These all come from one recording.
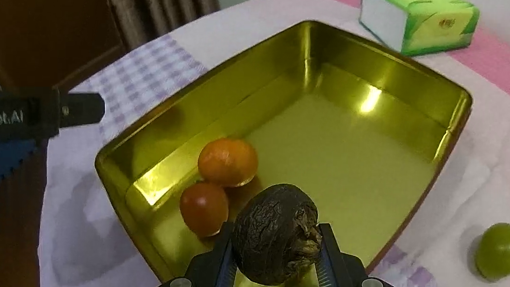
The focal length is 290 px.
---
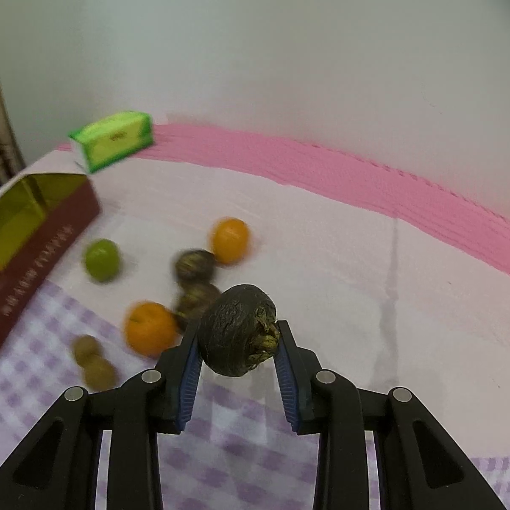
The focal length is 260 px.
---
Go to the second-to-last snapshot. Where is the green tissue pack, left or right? right
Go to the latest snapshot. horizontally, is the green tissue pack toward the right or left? left
